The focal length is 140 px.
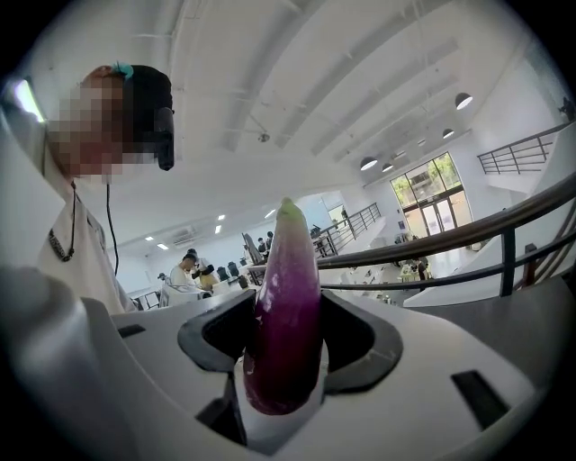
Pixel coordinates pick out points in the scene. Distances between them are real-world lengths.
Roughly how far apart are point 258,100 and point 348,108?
2.404 m

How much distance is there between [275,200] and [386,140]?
513.8 cm

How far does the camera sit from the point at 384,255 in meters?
0.601

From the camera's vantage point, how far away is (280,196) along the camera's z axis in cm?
337.1

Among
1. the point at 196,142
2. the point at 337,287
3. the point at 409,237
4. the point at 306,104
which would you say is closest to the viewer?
the point at 337,287

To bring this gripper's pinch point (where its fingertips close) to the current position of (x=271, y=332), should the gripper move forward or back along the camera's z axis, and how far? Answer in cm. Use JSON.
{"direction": "back", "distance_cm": 3.6}

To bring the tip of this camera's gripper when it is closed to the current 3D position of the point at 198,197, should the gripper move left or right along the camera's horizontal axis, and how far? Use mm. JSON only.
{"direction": "left", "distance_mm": 1667}

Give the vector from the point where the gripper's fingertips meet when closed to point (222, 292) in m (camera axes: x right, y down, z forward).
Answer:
(-1.096, 1.064, 1.922)

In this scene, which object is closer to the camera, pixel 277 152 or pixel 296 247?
pixel 296 247

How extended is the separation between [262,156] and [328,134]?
87.10 inches

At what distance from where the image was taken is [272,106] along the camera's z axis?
2.203 metres

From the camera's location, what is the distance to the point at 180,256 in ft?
17.588

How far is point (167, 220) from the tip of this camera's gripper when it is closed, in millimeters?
2680

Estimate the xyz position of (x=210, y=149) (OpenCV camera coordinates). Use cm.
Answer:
(-167.6, -164.9, 245.9)

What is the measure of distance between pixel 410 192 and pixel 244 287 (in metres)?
7.897

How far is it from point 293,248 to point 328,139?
4690 mm

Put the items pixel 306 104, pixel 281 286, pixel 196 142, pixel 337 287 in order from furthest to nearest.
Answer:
pixel 306 104 > pixel 196 142 > pixel 337 287 > pixel 281 286

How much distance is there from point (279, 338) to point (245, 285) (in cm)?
237.9

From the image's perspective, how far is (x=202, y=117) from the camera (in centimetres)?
172.9

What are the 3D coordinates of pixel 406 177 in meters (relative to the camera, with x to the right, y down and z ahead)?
(5.812, -2.366, 5.255)

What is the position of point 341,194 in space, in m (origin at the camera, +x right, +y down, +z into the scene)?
(2.139, -1.244, 5.193)

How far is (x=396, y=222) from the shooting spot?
5.844m

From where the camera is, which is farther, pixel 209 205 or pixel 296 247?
pixel 209 205

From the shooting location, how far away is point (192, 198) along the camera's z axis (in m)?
2.173

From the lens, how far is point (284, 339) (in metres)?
0.067

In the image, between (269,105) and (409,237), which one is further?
(409,237)

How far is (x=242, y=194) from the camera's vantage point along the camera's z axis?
2.786 m
